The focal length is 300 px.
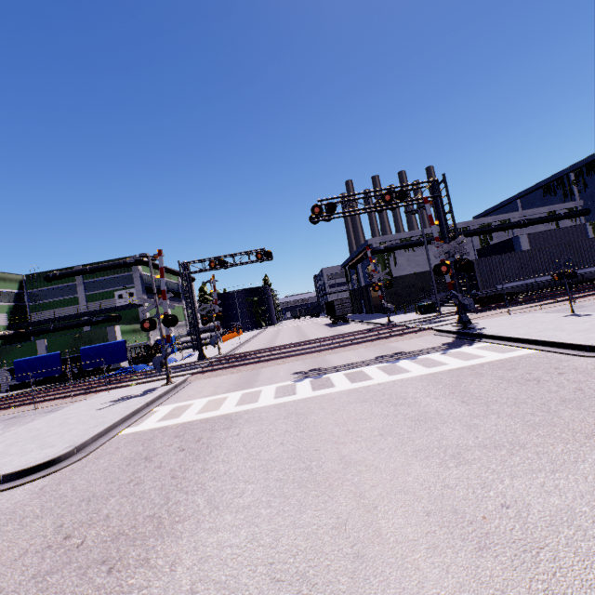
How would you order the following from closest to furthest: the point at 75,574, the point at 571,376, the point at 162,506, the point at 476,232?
the point at 75,574 → the point at 162,506 → the point at 571,376 → the point at 476,232

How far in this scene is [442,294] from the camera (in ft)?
128

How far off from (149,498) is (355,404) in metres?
5.28

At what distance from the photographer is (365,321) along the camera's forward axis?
35312 mm

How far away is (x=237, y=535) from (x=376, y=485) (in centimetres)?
215

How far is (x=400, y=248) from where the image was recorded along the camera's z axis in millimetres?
40375

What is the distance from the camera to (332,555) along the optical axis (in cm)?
348

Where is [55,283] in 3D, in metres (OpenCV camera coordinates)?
(-34.67, -2.06, 42.59)

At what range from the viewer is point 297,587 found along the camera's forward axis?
3.16 meters

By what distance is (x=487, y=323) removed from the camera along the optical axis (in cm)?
1681

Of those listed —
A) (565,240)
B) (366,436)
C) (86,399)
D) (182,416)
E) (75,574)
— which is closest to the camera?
(75,574)

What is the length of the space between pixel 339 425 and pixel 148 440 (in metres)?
5.69

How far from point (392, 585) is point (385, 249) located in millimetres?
39748

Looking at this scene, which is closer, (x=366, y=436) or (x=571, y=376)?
(x=366, y=436)

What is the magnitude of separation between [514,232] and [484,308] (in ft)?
84.9

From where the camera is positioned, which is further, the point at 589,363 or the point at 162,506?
the point at 589,363

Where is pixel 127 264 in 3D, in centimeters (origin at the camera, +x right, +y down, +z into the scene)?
(-2363, -460, 4144)

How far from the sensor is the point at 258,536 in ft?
13.1

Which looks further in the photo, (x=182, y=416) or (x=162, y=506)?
(x=182, y=416)

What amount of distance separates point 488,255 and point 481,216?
90.8 feet

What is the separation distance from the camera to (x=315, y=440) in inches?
260

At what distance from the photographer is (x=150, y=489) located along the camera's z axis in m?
5.81

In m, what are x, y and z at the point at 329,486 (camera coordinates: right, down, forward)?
(0.52, 3.06, 4.82)
